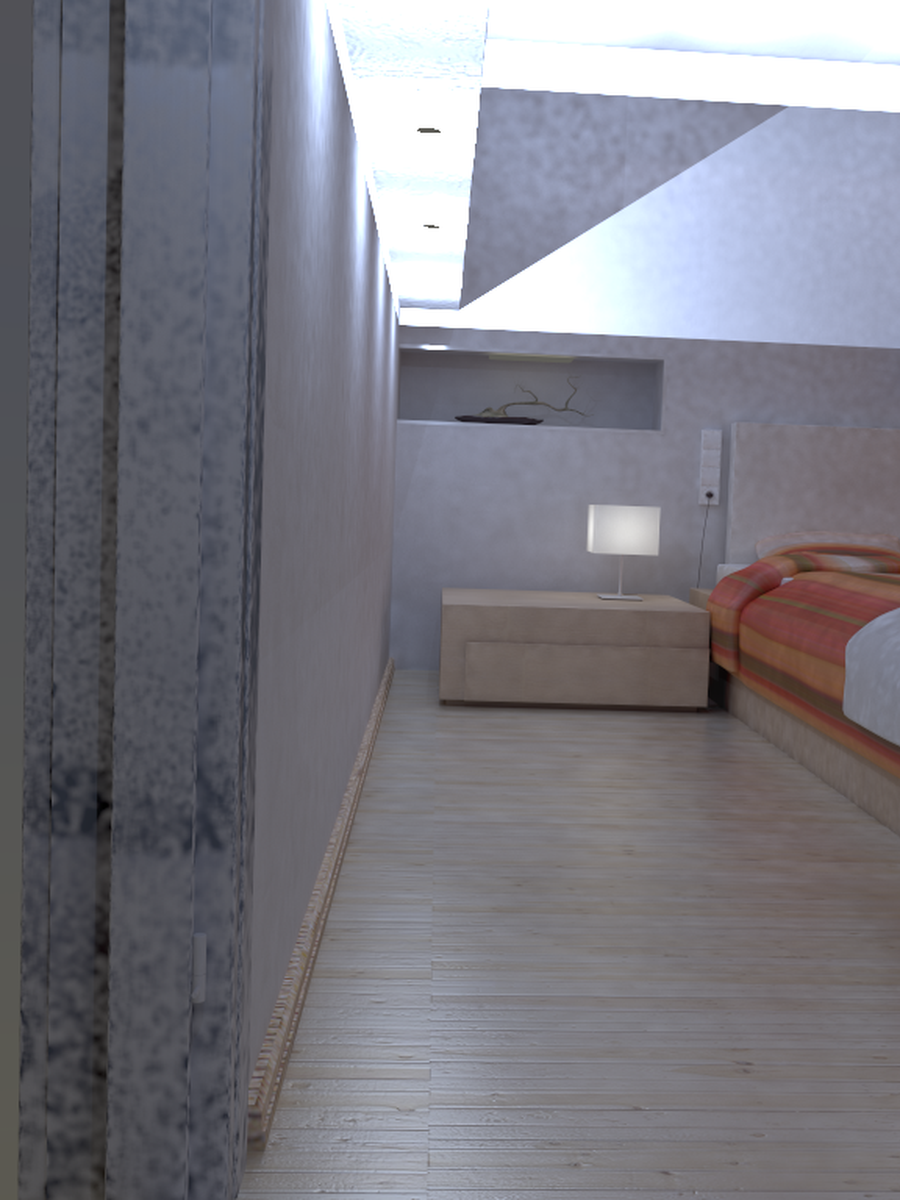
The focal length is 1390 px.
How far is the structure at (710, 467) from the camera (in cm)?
535.2
